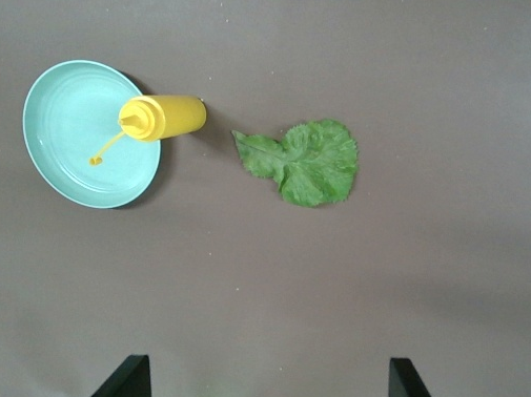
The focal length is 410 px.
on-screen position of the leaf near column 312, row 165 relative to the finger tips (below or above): above
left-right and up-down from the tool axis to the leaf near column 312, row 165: 3.1 centimetres to the right, 8.7 centimetres up
